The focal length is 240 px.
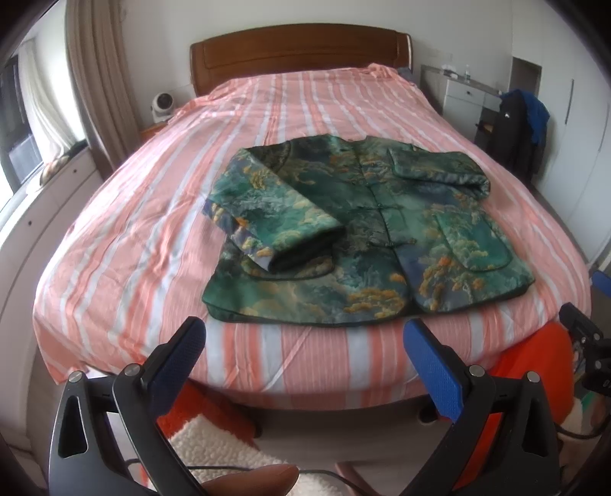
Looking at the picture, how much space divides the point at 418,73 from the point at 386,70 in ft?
1.911

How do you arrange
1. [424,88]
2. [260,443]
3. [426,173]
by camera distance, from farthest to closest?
[424,88] → [260,443] → [426,173]

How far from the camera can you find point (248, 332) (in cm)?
28.0

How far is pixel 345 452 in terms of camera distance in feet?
1.780

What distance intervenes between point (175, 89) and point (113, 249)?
84.36 inches

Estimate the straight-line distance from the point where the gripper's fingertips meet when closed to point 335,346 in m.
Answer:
0.161

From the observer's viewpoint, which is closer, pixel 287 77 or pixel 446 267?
pixel 446 267

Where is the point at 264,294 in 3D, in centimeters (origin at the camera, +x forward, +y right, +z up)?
(29.9, -5.2, -5.4)

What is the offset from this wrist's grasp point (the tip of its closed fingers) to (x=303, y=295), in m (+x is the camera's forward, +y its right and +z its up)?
(0.169, -0.002, -0.020)

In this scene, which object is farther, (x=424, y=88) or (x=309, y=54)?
(x=424, y=88)

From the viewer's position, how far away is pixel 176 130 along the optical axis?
1005mm

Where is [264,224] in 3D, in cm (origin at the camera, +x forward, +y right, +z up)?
(34.1, -5.8, 4.2)

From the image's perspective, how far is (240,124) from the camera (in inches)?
35.49

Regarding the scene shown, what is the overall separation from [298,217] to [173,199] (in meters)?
0.370

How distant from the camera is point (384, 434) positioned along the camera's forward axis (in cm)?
57.4

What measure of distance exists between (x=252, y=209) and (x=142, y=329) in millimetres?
268

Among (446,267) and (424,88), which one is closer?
(446,267)

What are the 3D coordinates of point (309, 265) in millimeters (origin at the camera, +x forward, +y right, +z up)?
(326, 7, -18)

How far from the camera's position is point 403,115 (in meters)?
1.015

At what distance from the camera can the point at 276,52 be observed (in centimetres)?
139.1

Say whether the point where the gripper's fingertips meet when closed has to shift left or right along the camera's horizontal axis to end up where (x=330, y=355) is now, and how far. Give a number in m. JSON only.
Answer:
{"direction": "right", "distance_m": 0.031}

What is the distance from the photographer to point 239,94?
4.403 ft

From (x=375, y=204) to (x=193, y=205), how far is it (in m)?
0.398

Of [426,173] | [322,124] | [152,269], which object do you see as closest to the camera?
[152,269]

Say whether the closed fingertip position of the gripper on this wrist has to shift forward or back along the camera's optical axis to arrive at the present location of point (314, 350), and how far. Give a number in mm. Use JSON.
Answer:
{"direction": "forward", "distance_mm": 135}

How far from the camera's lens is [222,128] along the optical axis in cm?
86.9

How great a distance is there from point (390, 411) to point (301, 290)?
658mm
